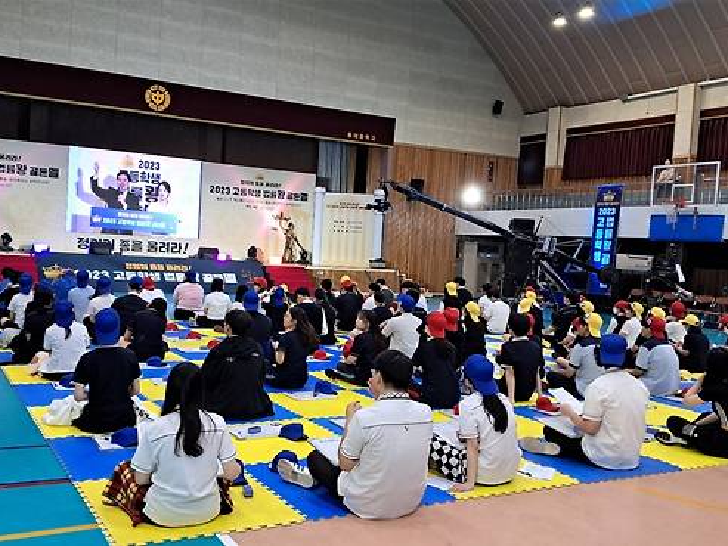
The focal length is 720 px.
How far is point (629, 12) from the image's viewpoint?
913 inches

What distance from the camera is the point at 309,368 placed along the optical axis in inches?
367

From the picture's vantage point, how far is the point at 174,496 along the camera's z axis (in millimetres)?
3784

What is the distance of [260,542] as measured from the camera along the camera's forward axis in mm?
3759

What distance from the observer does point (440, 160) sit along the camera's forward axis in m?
27.2

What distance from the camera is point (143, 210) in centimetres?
2104

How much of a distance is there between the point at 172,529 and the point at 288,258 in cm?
2014

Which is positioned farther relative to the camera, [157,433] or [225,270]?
[225,270]

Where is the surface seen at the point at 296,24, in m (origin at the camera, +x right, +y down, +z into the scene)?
(-2.25, -8.24, 23.90)

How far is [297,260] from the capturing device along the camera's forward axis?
24.0 metres

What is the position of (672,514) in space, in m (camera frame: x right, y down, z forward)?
(1.96, 1.54, 4.77)

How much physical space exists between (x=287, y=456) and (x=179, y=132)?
63.9 feet

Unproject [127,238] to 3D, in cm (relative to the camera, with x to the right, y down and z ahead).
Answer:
(-684, -101, 2059)

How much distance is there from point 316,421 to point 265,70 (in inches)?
741

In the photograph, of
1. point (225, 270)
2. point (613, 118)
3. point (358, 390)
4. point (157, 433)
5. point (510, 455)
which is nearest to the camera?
point (157, 433)

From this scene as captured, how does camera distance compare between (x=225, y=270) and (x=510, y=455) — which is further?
(x=225, y=270)

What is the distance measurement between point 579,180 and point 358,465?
81.9 feet

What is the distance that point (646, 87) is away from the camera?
83.0ft

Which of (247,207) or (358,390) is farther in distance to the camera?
(247,207)

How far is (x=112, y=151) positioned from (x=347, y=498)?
1869 cm

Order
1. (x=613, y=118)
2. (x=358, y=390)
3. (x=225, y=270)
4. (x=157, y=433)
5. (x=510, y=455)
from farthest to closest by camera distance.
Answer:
1. (x=613, y=118)
2. (x=225, y=270)
3. (x=358, y=390)
4. (x=510, y=455)
5. (x=157, y=433)

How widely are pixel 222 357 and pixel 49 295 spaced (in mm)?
2986

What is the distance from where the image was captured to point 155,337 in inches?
341
